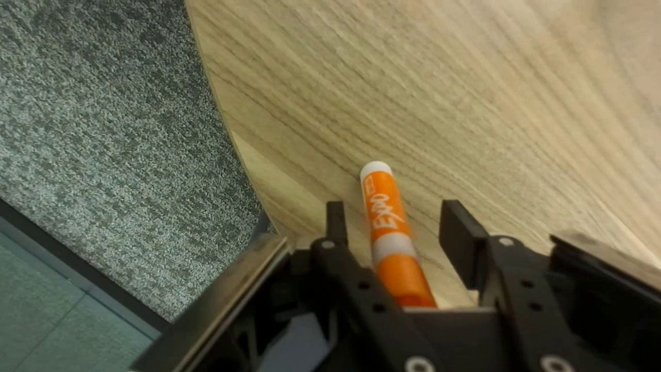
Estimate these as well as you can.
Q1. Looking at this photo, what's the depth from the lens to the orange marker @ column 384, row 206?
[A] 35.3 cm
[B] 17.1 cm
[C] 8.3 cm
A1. [B]

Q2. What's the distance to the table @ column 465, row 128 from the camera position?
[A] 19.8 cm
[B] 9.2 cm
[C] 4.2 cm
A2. [A]

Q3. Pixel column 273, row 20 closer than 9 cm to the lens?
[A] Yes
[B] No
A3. [B]

